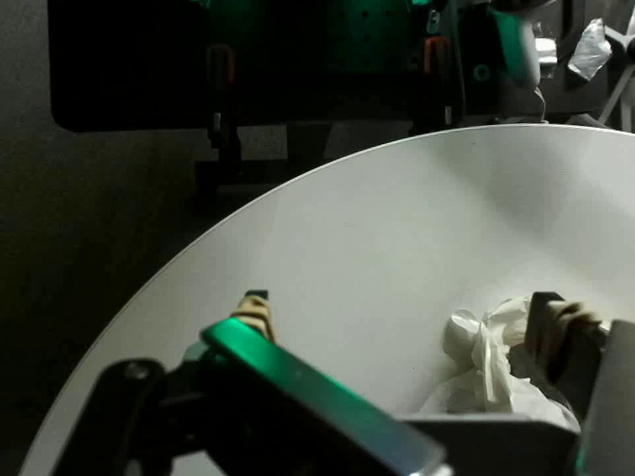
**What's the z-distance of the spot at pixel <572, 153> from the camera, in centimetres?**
Somewhere near 41 cm.

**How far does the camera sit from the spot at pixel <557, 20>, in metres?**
Close to 0.54 m.

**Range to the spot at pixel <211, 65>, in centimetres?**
50 cm or so.

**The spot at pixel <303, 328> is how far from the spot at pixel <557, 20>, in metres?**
Looks like 0.44 m.

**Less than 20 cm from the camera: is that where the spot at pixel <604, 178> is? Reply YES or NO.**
NO

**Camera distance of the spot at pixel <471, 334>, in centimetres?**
Somewhere near 40 cm.

